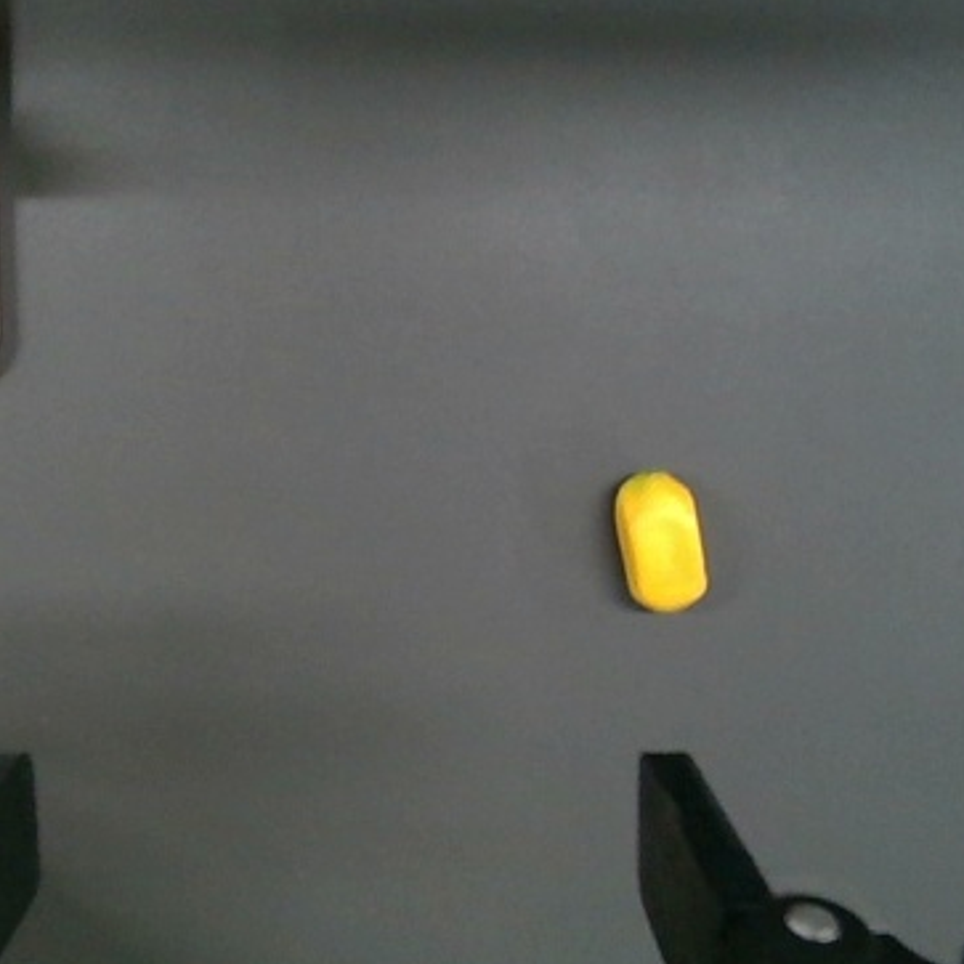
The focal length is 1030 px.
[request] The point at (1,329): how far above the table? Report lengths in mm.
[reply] 0 millimeters.
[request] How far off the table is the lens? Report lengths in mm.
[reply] 617 millimeters.
